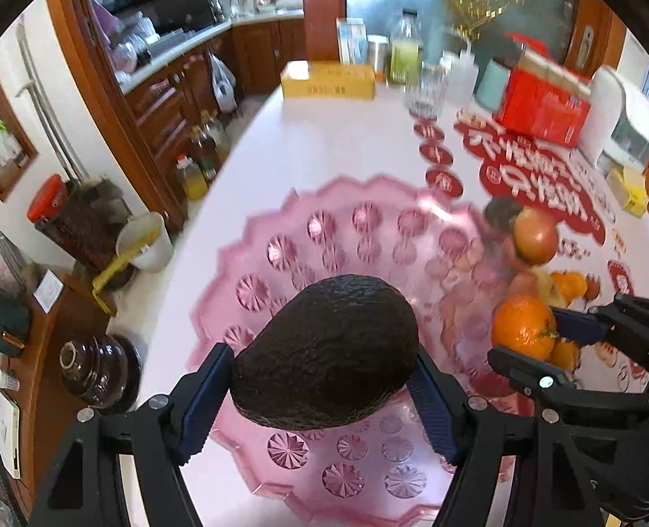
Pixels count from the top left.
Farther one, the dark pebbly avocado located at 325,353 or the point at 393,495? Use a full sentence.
Between the dark pebbly avocado located at 325,353 and the point at 393,495, the greater distance from the camera belongs to the point at 393,495.
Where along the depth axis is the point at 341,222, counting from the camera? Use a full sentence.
The point at 341,222 appears at a camera distance of 9.9 inches.
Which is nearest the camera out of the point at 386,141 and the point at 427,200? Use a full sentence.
Between the point at 427,200 and the point at 386,141, the nearer to the camera turns out to be the point at 427,200.
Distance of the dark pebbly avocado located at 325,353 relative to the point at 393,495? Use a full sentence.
The estimated distance from the dark pebbly avocado located at 325,353 to the point at 393,495 is 5.4 inches.
